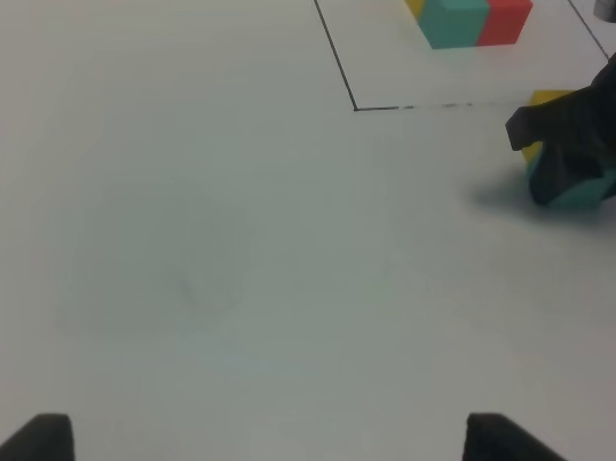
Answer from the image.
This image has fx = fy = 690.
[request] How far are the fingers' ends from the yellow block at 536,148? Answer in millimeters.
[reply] 421
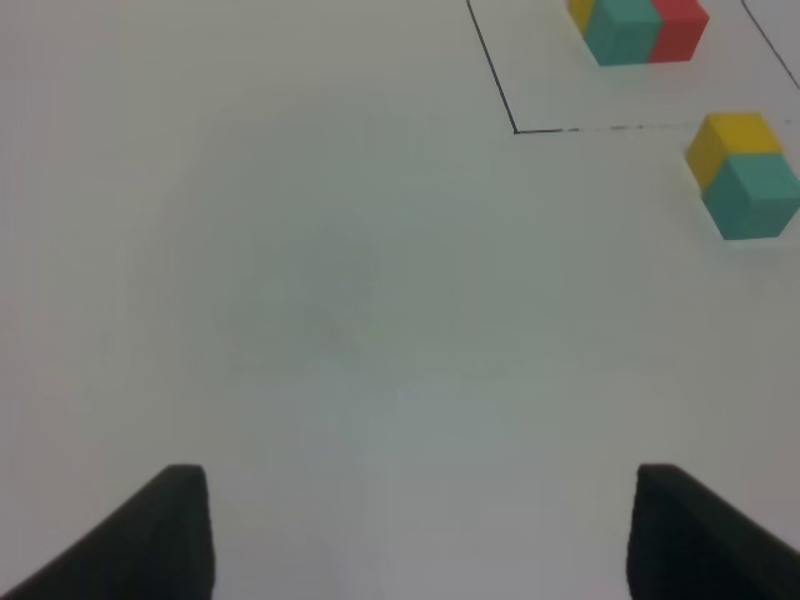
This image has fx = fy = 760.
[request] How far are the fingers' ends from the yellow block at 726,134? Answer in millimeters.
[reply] 439
